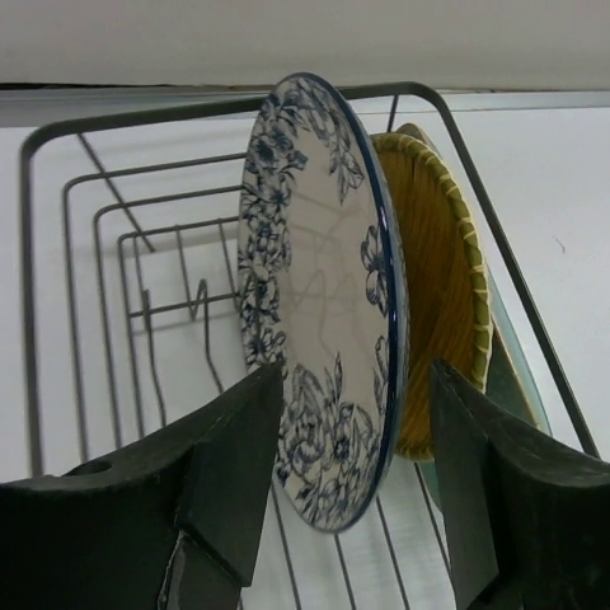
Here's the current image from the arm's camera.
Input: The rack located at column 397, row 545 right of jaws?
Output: Yes
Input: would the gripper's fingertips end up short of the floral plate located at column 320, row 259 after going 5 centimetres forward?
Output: Yes
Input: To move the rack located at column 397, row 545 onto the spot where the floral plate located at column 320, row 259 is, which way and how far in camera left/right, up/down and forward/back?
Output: 4.1 centimetres to the left, then 17.5 centimetres up, then 6.7 centimetres back
